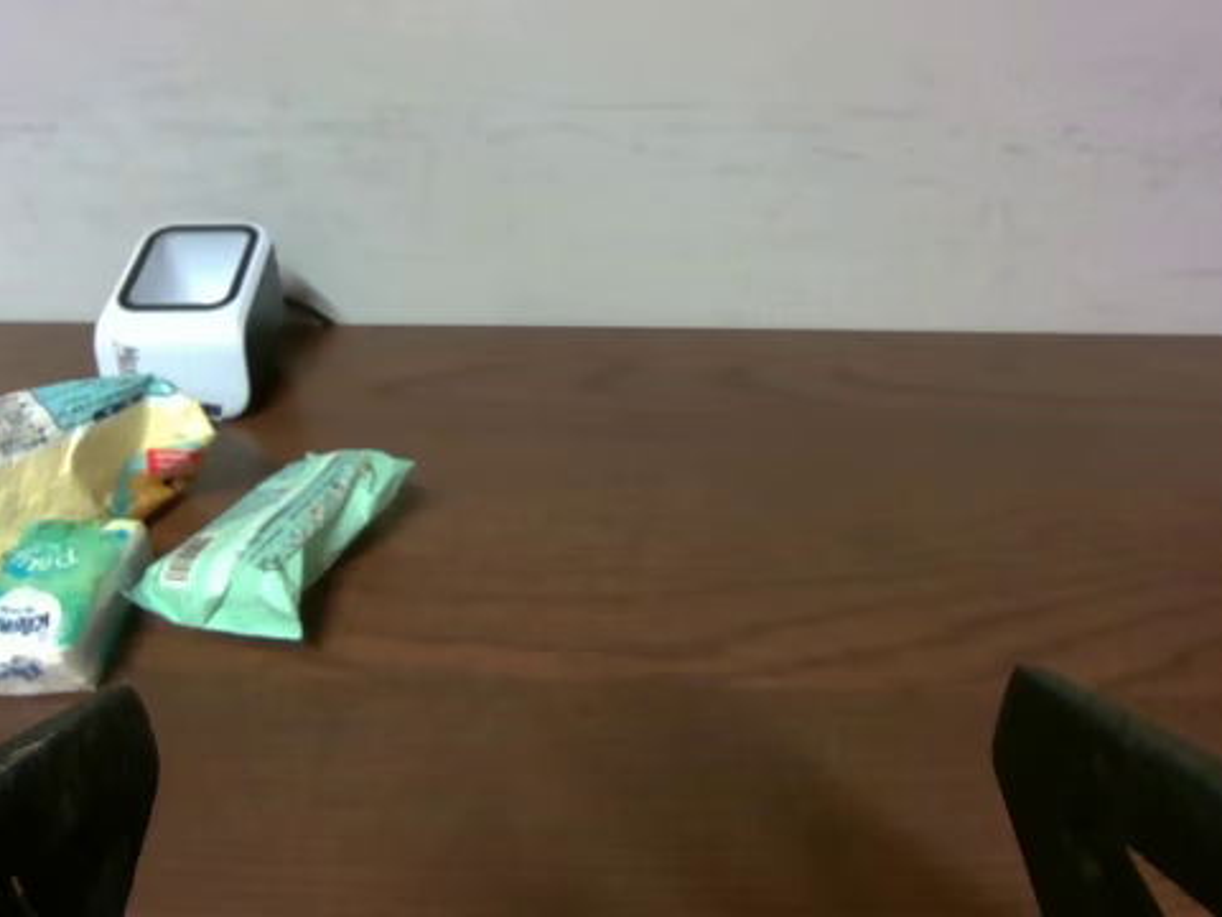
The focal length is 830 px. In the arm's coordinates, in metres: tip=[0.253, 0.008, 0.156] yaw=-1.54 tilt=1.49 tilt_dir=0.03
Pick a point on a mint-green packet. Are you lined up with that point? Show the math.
Mint-green packet: pixel (225, 587)
Where the gripper would land if lowered vertically: below the image
Error right in the image ~ -0.136 m
Error up in the image ~ 0.193 m
Image right, in the arm's axes = (cos(yaw), sin(yaw)) = (cos(-1.54), sin(-1.54)) = (0.031, -1.000)
Image up, in the arm's axes = (-sin(yaw), cos(yaw)) = (1.000, 0.031)
Move = error right * image right + error up * image up = -0.136 * (0.031, -1.000) + 0.193 * (1.000, 0.031) = (0.189, 0.142) m
Goal = tip + move = (0.253, 0.008) + (0.189, 0.142) = (0.442, 0.150) m
Distance to move = sqrt(0.189**2 + 0.142**2) = 0.236 m
Lined up (within 0.02 m)? 0.236 >= 0.02, so no
